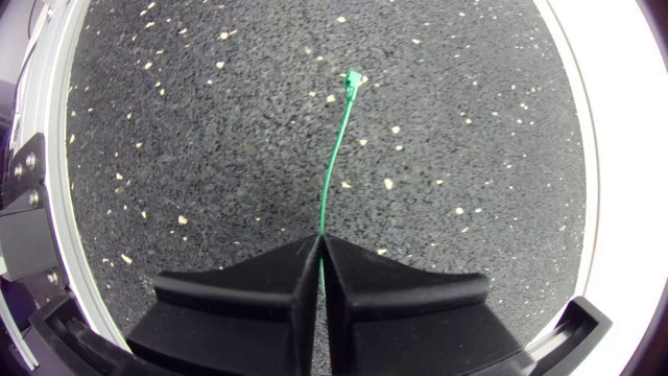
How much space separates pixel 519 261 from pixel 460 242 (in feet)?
0.310

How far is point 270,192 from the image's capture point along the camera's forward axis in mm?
127

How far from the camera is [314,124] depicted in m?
0.130

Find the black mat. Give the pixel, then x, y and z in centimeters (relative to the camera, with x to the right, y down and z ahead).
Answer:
(209, 124), at (-6.5, -2.9, 12.2)

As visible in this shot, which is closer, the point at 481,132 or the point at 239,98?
the point at 239,98

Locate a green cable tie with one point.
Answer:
(353,80)

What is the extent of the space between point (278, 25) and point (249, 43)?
0.022 m

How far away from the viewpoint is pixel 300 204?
5.10 inches

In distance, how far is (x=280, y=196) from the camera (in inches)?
5.04

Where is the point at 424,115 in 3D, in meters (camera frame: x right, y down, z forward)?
(0.064, -0.039, 0.140)

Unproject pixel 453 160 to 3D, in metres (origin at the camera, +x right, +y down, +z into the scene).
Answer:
(0.087, -0.011, 0.143)

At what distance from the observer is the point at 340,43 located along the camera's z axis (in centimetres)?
13.2

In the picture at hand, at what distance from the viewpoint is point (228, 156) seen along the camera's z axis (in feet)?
0.406

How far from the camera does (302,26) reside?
12.9 centimetres

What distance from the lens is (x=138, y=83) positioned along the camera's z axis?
0.371ft

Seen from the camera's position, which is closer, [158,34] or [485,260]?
[158,34]

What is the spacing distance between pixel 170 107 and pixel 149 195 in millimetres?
56

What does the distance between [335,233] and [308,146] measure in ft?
0.168
